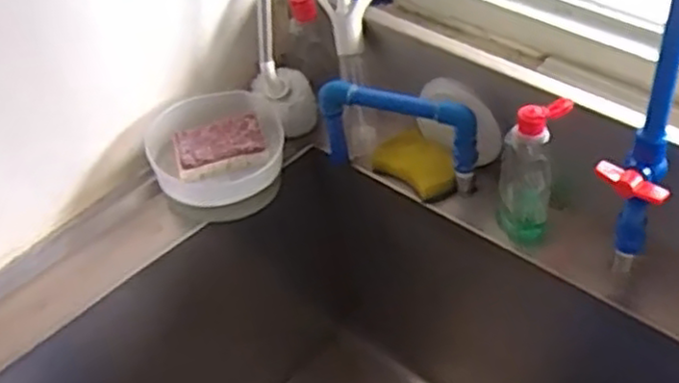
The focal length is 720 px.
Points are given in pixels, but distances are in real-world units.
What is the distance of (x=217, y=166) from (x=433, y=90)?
0.248 m

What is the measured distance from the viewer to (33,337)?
2.435 feet

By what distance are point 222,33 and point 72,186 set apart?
0.245 metres

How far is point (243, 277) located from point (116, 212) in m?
0.231

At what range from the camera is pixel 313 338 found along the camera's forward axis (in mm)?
1043

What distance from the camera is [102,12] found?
34.19 inches

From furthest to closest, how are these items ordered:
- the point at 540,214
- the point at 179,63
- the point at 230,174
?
the point at 179,63 > the point at 230,174 > the point at 540,214

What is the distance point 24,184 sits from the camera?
2.619 ft

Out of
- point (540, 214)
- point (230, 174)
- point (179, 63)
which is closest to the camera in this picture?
point (540, 214)

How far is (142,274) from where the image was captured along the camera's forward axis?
784 millimetres

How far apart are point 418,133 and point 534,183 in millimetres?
187

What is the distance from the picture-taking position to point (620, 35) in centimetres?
72.8

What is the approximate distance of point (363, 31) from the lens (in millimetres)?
837

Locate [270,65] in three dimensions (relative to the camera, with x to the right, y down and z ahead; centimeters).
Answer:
(-7.4, -14.3, 84.4)

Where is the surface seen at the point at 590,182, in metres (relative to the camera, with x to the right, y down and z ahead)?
(0.268, -0.010, 0.738)

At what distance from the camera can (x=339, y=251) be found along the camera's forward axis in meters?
0.984

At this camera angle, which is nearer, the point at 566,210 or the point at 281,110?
the point at 566,210

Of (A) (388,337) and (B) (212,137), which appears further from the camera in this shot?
(A) (388,337)

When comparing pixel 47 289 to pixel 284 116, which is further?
pixel 284 116

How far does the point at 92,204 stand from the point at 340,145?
0.273 m

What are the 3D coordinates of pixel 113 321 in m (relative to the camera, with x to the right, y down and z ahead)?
(-0.220, 0.129, 0.780)

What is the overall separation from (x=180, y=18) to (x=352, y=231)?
1.099 ft

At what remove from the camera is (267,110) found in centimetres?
86.7
